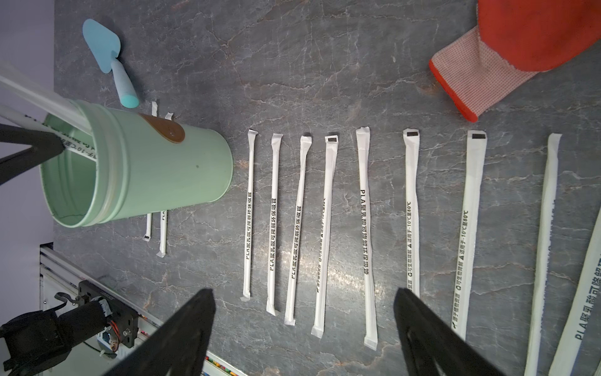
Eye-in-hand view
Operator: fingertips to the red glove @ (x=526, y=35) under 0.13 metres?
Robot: no
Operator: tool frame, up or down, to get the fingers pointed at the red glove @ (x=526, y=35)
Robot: up
